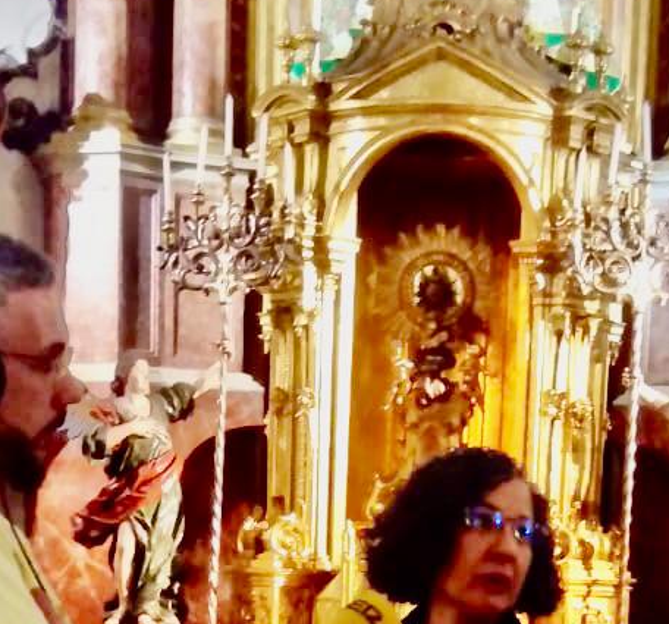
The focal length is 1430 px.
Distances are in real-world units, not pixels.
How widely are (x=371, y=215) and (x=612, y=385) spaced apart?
1.45m

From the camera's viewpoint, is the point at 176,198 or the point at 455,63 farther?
the point at 176,198

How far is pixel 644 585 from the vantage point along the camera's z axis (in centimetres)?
673

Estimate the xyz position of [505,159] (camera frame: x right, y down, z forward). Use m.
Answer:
(0.71, -0.64, 5.93)

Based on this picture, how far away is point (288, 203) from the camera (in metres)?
5.97

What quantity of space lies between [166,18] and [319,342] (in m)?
2.17

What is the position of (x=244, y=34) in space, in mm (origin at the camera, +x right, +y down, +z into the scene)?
(-461, -1414, 7282)

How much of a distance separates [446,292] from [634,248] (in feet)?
3.06

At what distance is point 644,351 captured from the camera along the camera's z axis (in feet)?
22.6

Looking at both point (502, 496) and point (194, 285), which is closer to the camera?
point (502, 496)

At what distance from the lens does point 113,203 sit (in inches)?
271

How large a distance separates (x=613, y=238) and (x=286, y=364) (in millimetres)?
1461

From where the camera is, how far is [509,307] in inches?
244

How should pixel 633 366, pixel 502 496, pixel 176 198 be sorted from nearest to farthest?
pixel 502 496
pixel 633 366
pixel 176 198

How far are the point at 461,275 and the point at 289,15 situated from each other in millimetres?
2074

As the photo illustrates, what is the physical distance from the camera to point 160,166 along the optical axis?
23.0 feet

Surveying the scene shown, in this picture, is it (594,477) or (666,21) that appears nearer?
(594,477)

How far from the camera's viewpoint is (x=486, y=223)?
20.9 ft

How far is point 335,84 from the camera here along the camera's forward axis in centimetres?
603

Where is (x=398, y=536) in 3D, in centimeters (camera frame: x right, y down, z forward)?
(12, 41, 264)

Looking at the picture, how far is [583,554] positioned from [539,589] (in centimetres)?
321

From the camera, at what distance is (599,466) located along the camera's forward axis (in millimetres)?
5955

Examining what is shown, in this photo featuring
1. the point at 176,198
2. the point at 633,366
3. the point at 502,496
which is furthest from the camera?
the point at 176,198
